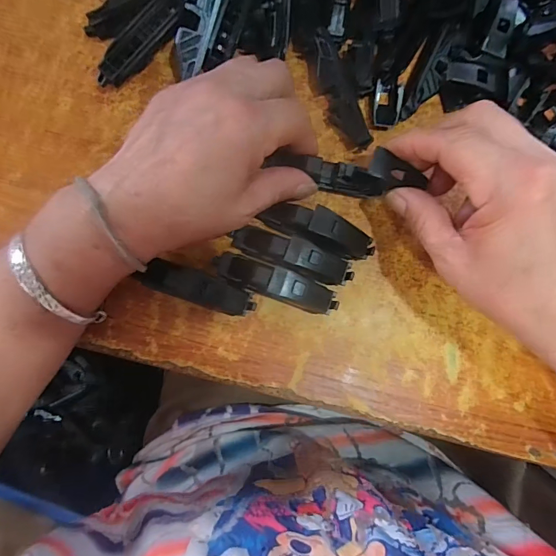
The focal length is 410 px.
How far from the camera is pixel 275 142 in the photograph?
0.711 ft

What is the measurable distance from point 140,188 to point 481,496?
0.312 meters

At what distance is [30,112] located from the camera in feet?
0.895

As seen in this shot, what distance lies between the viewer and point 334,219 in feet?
0.834

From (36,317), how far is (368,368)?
195mm

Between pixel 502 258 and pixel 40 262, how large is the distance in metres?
0.222

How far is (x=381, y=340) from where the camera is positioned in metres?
0.269

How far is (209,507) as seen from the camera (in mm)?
260

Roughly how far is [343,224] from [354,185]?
31 millimetres

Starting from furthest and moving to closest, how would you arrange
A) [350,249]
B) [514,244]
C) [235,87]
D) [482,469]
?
[482,469]
[350,249]
[235,87]
[514,244]

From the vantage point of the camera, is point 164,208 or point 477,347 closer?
point 164,208

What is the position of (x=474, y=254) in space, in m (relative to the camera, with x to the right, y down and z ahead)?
(0.098, -0.012, 0.203)

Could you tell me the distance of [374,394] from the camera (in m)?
0.264

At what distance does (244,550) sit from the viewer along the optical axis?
21.1 cm

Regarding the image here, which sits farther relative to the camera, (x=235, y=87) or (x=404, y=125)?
(x=404, y=125)

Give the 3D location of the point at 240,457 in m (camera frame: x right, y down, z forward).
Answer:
(-0.033, 0.159, 0.360)

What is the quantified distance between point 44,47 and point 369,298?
275 mm

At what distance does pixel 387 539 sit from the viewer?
0.218 metres

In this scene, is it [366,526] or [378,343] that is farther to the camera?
[378,343]

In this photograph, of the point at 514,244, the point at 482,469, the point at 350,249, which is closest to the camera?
the point at 514,244

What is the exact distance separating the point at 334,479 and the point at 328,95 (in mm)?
266

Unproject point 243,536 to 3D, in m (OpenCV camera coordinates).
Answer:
(-0.019, 0.141, 0.220)

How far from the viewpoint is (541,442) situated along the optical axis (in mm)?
269
